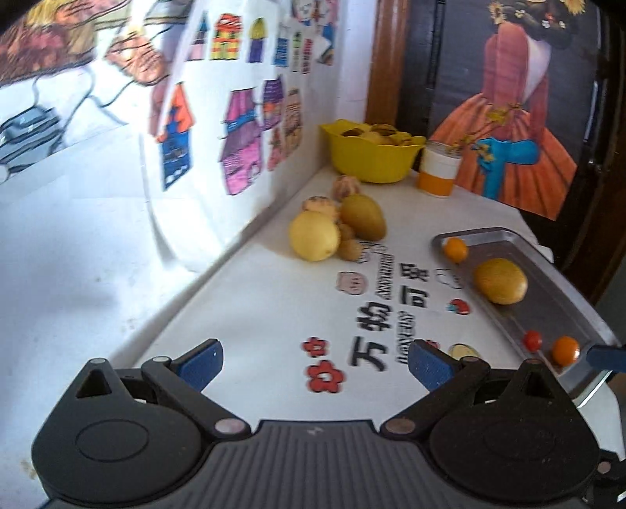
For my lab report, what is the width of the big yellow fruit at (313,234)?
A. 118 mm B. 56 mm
B. 56 mm

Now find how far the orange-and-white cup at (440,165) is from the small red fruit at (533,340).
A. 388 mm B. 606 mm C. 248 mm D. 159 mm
A. 388 mm

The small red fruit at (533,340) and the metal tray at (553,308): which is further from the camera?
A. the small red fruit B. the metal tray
B. the metal tray

